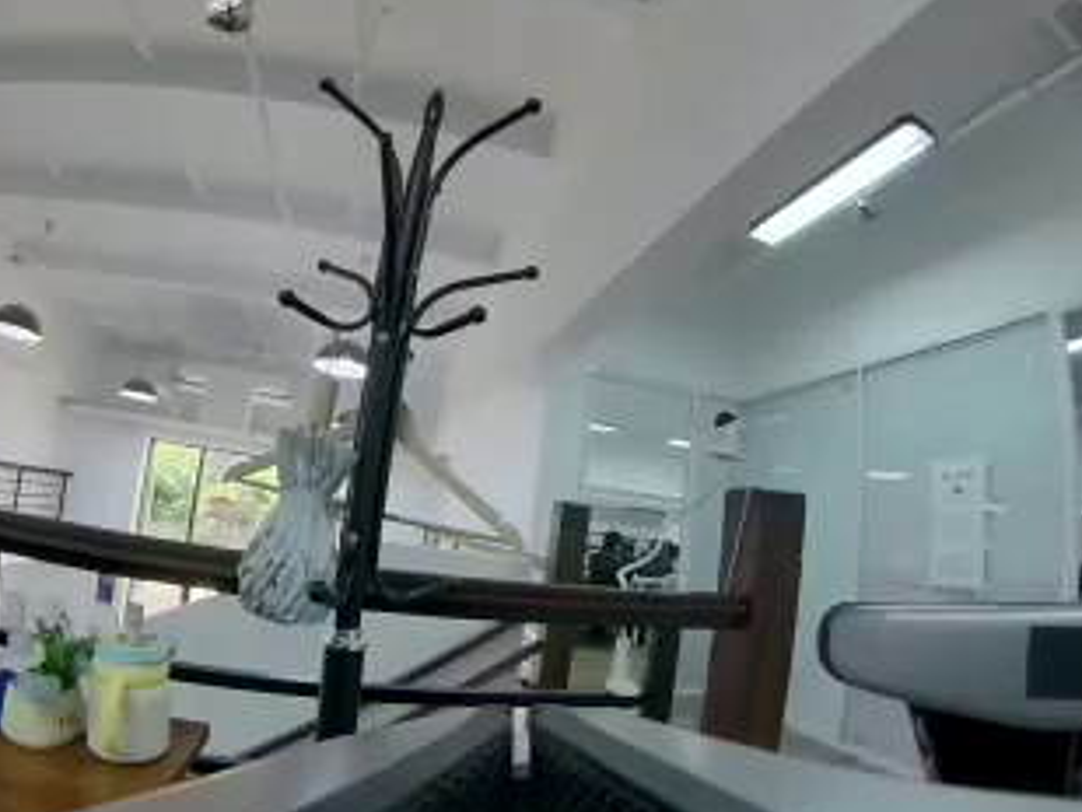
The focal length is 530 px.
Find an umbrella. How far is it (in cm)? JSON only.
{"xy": [302, 537], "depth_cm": 54.8}
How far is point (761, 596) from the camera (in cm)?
117.3
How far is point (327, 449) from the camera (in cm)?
56.9
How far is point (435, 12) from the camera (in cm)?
233.7
